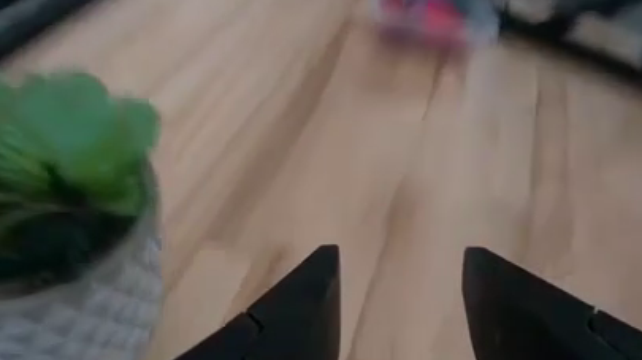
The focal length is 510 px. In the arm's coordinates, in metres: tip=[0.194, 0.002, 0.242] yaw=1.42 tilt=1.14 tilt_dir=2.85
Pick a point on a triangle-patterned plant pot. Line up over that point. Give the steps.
Triangle-patterned plant pot: at (37, 316)
Going straight down, the gripper lands: below the image
Gap right in the image ≈ -0.114 m
Gap up in the image ≈ 0.053 m
Image right, in the arm's axes = (cos(yaw), sin(yaw)) = (cos(1.42), sin(1.42)) = (0.150, 0.989)
Image up, in the arm's axes = (-sin(yaw), cos(yaw)) = (-0.989, 0.150)
Move = gap right · image right + gap up · image up = -0.114 · (0.150, 0.989) + 0.053 · (-0.989, 0.150) = (-0.070, -0.105) m
Goal = tip + move = (0.194, 0.002) + (-0.070, -0.105) = (0.124, -0.103) m
Distance to move = √((-0.070)² + (-0.105)²) = 0.126 m
Lined up before moving (within 0.02 m)? 0.126 ≥ 0.02, so no
